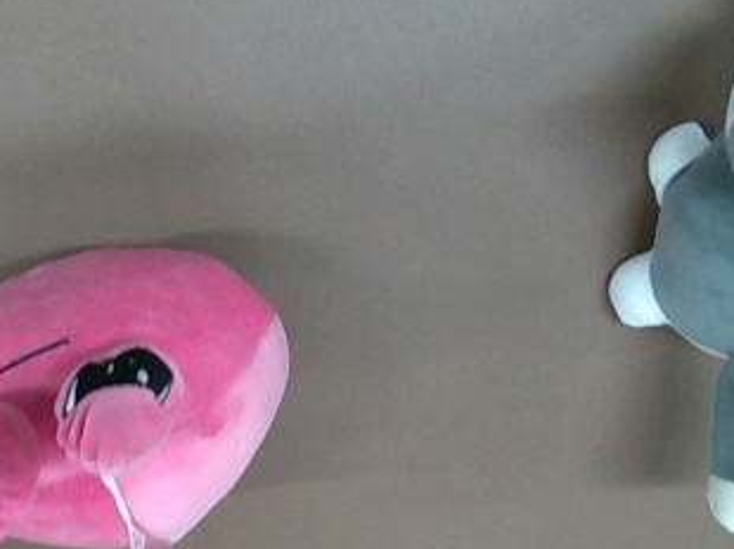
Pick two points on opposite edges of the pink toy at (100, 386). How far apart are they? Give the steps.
True size ≈ 14.1 cm
Edge pixels: (91, 547), (108, 250)
Size in pixels = √((108 - 91)² + (547 - 250)²) = 297 px
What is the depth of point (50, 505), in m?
0.40
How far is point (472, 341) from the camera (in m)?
0.53
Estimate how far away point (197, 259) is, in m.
0.45
